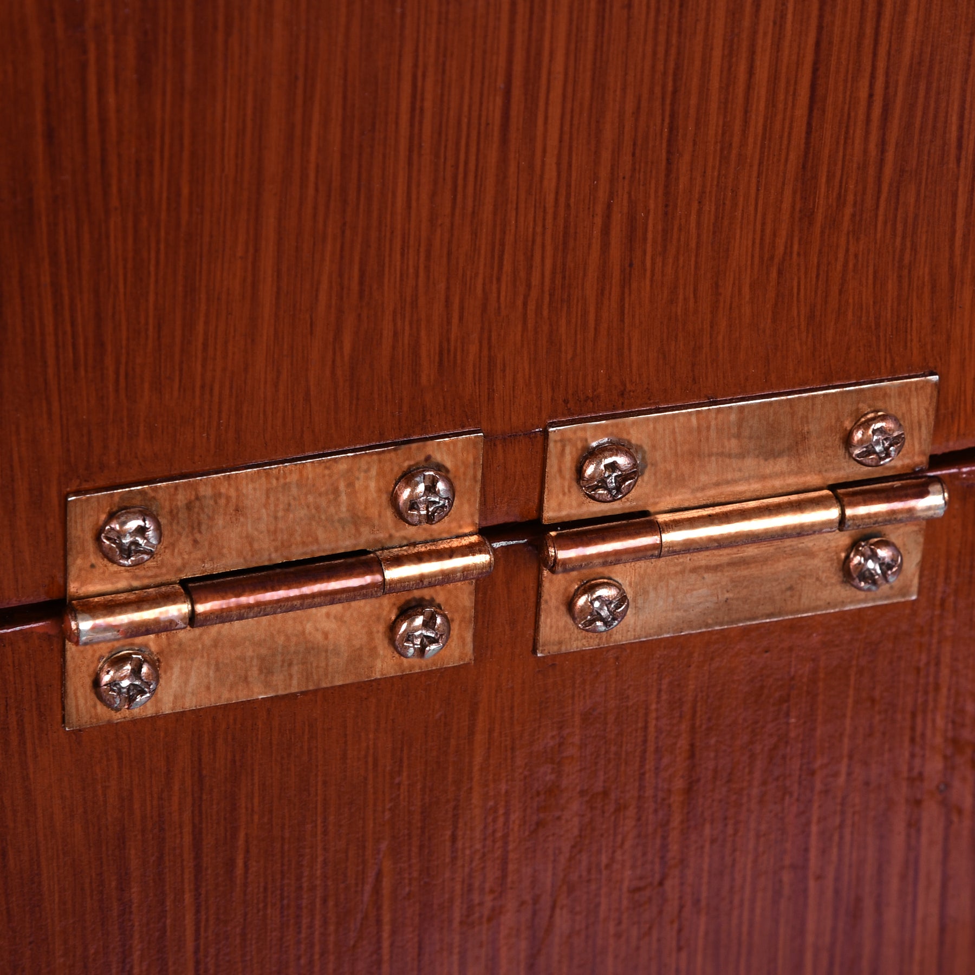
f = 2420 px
depth from camera for the copper colored screw at (599, 605)
In centimeters, please.
Answer:
22.2 cm
Along the viewing direction, how far away is the screw head at (127, 678), in centimeters?
Answer:
20.4 cm
Please give distance of the hinge barrel at (275, 591) from the screw head at (127, 678). In centimeters, please.
Answer:
1.4 cm
What's the range from the camera to the hinge barrel at (275, 591), in centimeters?
Answer:
20.6 cm
How far apart, point to point, are the copper colored screw at (599, 605) and the scratched metal plate at (272, 515), in centimeters?
Answer:
3.4 cm
